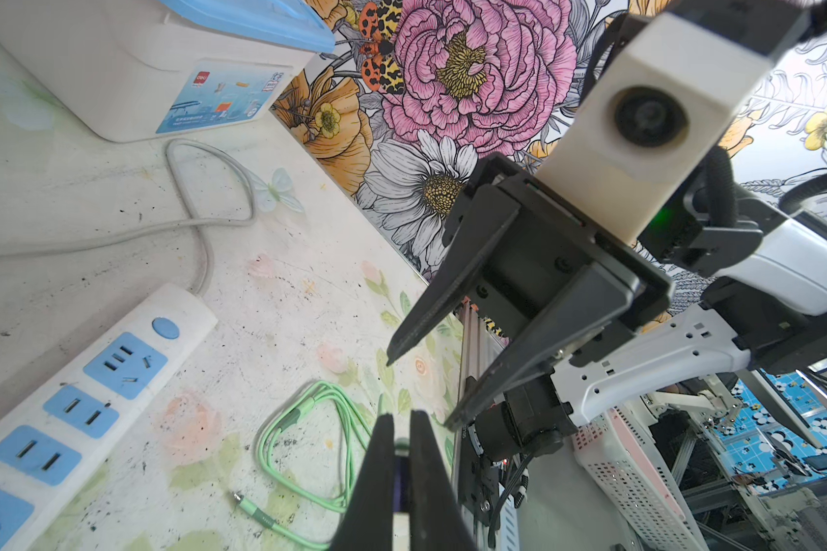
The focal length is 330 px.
**Estimate depth: the power strip located at 14,478. In inches, please. Just the number.**
6.5

**how much do we shift the wrist sideways to center the fingers on the power strip located at 14,478
In inches, please.**
left 7.7

**How far is the power strip located at 14,478 from the tool's pointing line, up or down, in the wrist camera image? In inches, please.**
down 3.3

